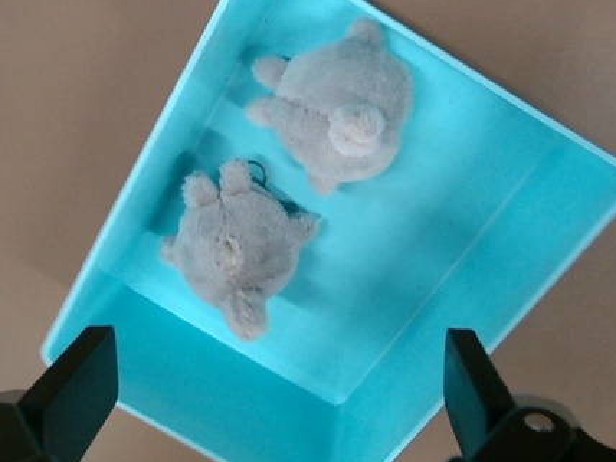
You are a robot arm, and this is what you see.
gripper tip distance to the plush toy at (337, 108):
17.3 cm
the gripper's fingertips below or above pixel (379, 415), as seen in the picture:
above
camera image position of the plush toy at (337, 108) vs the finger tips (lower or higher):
higher
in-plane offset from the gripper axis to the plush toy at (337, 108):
2.2 cm to the right, 7.2 cm up
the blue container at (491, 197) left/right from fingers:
14.0 cm to the right
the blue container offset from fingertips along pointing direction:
24.9 cm
